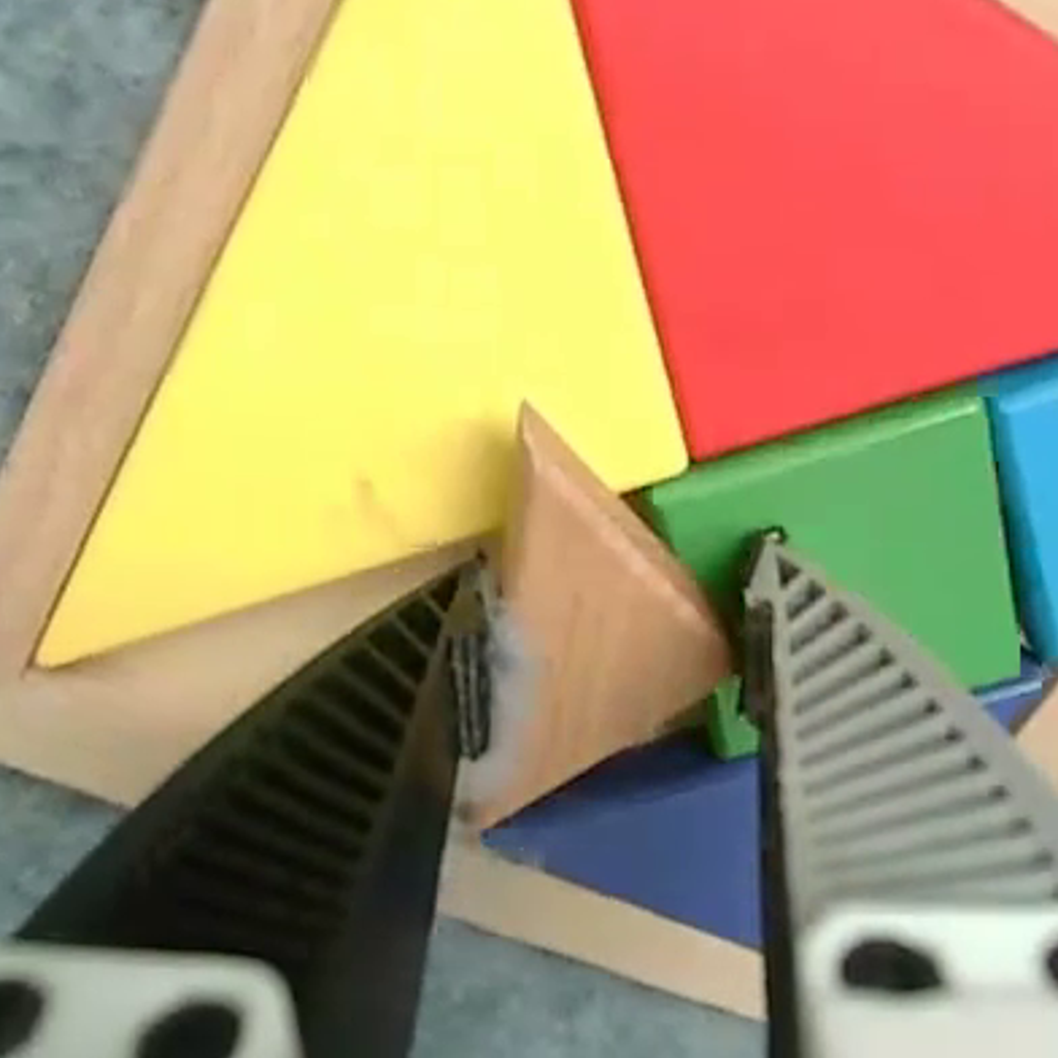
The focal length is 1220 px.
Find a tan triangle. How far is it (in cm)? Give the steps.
Pixel: (581, 565)
Opposite edges: (506, 620), (727, 656)
Span in pixels = √((727 - 506)² + (656 - 620)²) = 224 px
Physical span ≈ 2.2 cm
Distance = focal length · physical span / span in pixels = 1220 · 2.2 / 224 = 12.0 cm
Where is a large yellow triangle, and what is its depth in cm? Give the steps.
Pixel: (419, 311)
Opposite edges: (246, 204), (676, 406)
Span in pixels = √((676 - 246)² + (406 - 204)²) = 475 px
Physical span ≈ 4.4 cm
Distance = focal length · physical span / span in pixels = 1220 · 4.4 / 475 = 11.3 cm
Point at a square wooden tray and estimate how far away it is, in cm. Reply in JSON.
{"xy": [192, 206], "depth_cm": 10.7}
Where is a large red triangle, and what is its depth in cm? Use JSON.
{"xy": [892, 149], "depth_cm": 11.0}
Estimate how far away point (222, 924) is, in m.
0.083
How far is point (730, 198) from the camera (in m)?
0.111
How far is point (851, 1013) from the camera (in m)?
0.070
